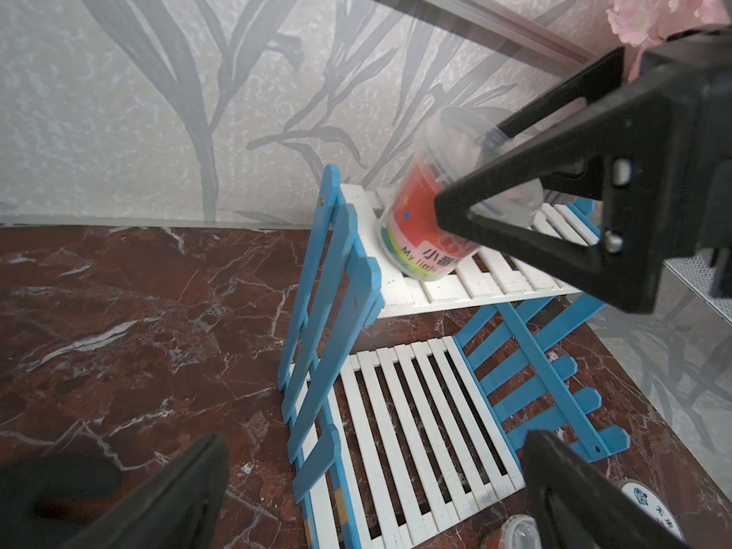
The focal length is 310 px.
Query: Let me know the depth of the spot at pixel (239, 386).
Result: 38.2 cm
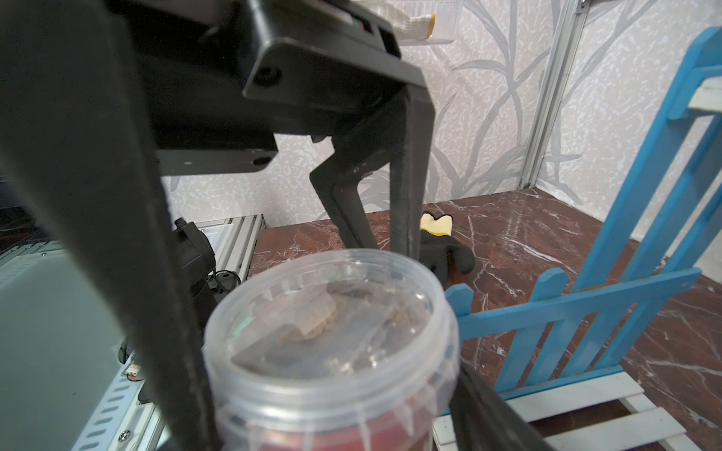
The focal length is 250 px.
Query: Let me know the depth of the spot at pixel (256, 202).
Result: 64.1 cm
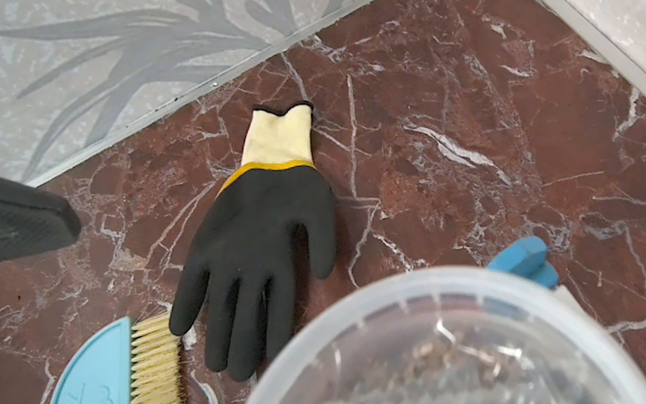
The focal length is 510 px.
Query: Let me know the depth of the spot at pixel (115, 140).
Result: 60.7 cm
